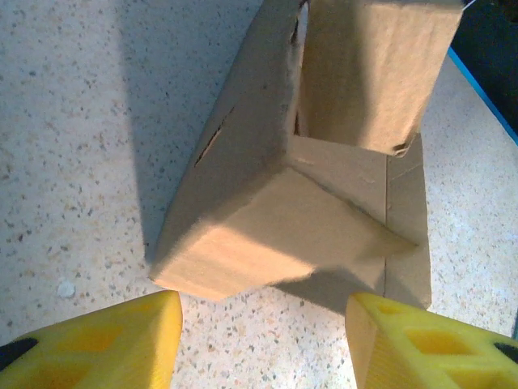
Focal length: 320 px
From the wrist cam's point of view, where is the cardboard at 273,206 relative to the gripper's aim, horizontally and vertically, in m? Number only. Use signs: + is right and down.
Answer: [+0.002, -0.035]
